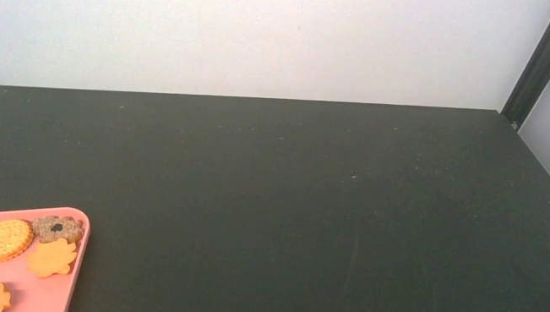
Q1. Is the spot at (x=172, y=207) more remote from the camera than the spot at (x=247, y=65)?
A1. No

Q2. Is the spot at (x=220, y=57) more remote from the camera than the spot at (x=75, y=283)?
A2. Yes

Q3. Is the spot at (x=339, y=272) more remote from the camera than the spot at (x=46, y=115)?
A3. No

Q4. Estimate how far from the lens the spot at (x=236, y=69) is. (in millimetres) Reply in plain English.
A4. Around 594 mm.

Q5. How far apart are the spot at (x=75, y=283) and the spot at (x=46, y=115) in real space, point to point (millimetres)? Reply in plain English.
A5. The distance is about 307 mm.

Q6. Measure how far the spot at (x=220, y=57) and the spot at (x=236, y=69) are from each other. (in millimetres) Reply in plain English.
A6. roughly 32 mm

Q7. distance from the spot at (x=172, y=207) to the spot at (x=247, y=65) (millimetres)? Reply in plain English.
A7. Somewhere around 276 mm.

